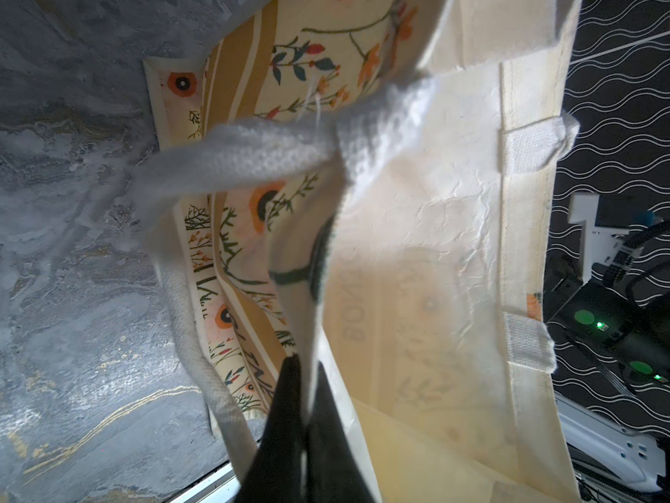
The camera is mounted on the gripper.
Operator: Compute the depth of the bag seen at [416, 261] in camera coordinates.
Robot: That's 11 inches.
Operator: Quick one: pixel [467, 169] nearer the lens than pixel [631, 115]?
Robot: Yes.
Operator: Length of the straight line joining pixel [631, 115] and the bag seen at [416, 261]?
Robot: 26 inches
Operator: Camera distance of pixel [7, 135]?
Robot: 7 inches from the camera.
